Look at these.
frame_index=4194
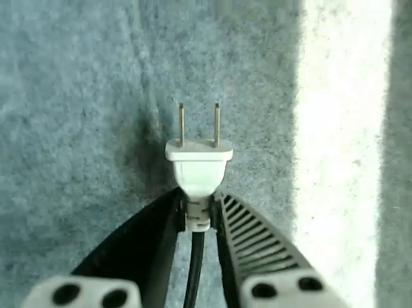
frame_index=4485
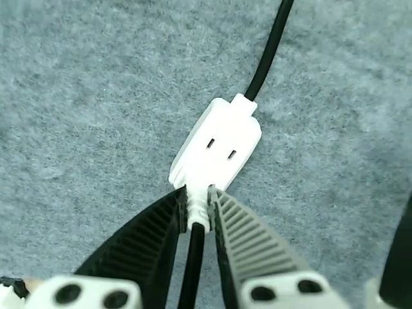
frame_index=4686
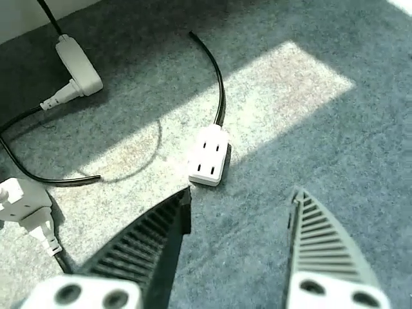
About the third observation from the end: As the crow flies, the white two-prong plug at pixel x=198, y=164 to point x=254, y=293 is 0.053 m.
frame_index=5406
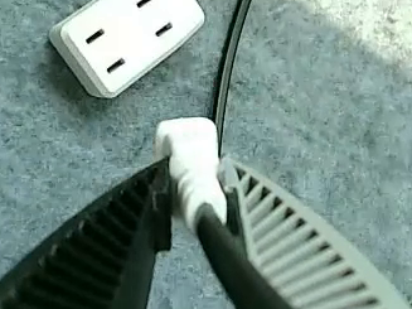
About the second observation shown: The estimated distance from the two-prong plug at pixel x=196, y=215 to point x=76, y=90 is 0.082 m.
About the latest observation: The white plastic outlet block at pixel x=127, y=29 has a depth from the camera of 0.189 m.
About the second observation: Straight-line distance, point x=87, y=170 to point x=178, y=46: 0.087 m.
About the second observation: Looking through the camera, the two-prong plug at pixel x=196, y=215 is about 0.121 m away.
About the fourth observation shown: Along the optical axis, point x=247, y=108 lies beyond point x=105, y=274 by 0.141 m.
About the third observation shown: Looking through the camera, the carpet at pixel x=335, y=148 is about 0.286 m away.
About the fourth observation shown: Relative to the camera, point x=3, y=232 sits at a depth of 0.199 m.
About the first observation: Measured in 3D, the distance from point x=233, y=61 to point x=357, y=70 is 0.072 m.
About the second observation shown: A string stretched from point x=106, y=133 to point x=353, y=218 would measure 0.135 m.
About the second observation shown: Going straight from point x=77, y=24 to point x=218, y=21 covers 0.059 m.
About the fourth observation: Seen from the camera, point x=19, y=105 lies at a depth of 0.196 m.
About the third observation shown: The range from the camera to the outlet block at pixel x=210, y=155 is 0.257 m.
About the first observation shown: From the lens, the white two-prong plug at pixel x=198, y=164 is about 0.114 m away.
